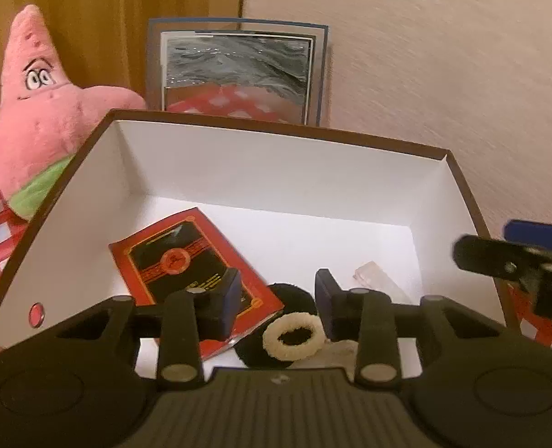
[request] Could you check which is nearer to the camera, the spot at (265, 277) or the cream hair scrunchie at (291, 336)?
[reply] the cream hair scrunchie at (291, 336)
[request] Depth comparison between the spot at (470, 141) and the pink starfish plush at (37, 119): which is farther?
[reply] the spot at (470, 141)
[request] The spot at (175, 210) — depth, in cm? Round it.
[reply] roughly 37 centimetres
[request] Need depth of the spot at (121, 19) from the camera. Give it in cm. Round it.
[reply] roughly 36 centimetres
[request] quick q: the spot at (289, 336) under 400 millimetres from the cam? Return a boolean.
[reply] true
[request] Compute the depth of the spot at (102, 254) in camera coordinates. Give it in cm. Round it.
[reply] roughly 31 centimetres
